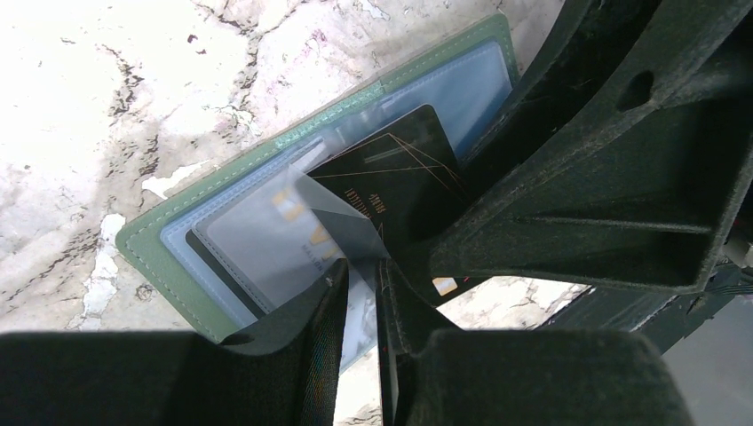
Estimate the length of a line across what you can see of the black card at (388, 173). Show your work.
Real span ≈ 4.6 cm
Opposite edges: (368, 138), (427, 238)
Span in the image = √((427 − 368)² + (238 − 138)²) = 116 px
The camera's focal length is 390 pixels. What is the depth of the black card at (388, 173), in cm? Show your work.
Distance = focal length × real span / span in the image = 390 × 4.6 / 116 = 15.5 cm
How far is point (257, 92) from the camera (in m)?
0.12
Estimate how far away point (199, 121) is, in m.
0.12
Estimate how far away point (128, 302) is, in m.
0.13
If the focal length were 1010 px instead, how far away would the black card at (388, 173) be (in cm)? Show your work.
Distance = focal length × real span / span in the image = 1010 × 4.6 / 116 = 40.1 cm
